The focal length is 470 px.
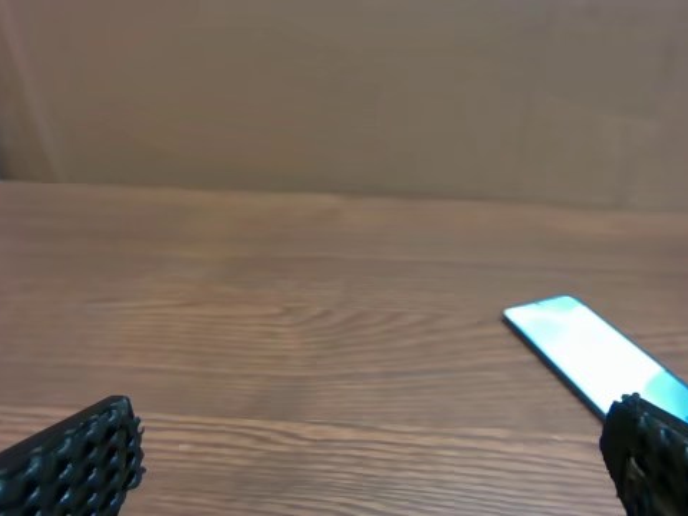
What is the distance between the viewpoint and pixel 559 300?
39.8 centimetres

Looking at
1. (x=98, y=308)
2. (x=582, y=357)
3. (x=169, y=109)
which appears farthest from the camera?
(x=169, y=109)

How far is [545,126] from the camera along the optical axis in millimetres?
561

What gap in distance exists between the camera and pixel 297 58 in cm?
55.6

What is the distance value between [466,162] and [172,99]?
385 mm

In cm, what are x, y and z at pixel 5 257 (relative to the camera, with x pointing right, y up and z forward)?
(-34.1, 0.1, 48.0)

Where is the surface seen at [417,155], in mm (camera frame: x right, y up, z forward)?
(96, 132, 598)

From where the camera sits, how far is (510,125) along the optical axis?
22.22 inches

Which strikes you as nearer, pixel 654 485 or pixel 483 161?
pixel 654 485

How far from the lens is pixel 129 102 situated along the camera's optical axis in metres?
0.612

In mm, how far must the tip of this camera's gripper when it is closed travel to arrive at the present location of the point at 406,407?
228

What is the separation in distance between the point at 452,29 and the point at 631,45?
20.2 cm

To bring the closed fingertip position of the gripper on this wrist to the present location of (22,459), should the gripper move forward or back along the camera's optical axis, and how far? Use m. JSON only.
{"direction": "back", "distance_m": 0.026}

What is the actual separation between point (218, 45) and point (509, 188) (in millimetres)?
405

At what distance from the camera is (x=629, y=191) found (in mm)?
589

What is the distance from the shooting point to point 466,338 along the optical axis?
37.0 centimetres

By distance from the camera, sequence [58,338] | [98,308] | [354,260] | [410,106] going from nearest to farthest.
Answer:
[58,338] < [98,308] < [354,260] < [410,106]

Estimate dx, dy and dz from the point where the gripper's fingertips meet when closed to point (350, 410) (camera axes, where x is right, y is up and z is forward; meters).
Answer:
(0.001, -0.067, 0.213)

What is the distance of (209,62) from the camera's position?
1.879 feet

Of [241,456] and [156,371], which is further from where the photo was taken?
[156,371]

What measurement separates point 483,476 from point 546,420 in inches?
2.59

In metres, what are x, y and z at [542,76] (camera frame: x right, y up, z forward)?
(0.232, 0.212, 0.532)

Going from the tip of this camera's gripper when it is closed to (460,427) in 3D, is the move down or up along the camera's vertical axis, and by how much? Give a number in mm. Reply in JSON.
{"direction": "down", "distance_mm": 75}

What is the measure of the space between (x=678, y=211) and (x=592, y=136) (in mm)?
161

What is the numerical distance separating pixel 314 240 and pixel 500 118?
0.902 ft

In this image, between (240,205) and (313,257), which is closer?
(313,257)

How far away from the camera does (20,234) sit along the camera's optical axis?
52.2 cm
